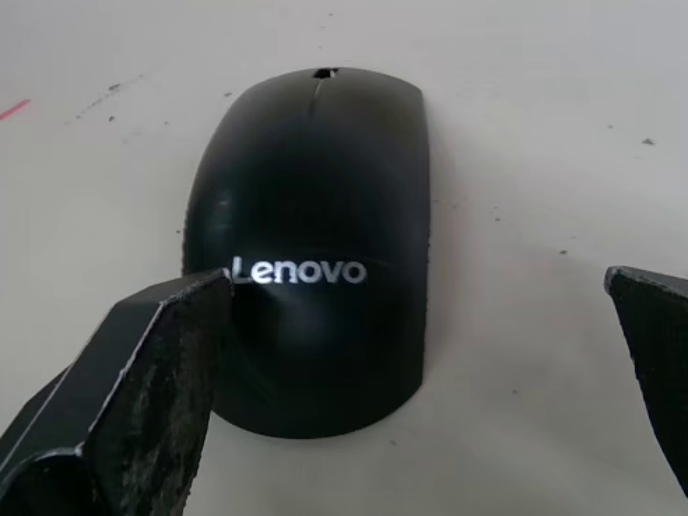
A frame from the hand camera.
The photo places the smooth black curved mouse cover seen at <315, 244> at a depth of 11.3 cm.
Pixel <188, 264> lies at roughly 12.3 cm from the camera.
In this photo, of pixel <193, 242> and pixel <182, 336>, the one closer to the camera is pixel <182, 336>.
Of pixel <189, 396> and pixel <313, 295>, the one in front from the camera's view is pixel <189, 396>.
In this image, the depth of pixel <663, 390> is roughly 8.1 cm.
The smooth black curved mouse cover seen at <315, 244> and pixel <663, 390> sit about 6.7 cm from each other.
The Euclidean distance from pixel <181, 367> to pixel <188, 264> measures 5.1 cm.
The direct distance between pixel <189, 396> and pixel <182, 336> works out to 0.9 cm.
